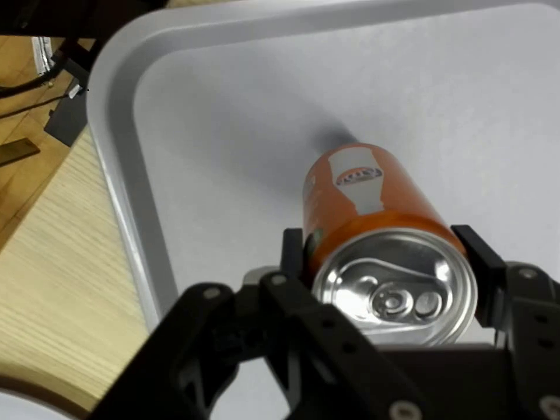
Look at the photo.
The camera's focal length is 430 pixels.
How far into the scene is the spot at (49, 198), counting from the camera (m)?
0.270 metres
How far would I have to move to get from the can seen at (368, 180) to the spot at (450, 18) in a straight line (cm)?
13.6 centimetres
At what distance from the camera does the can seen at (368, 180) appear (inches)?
6.4 inches
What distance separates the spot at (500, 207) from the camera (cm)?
27.6 centimetres
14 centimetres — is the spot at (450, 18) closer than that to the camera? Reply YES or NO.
NO
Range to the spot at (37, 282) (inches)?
11.4 inches
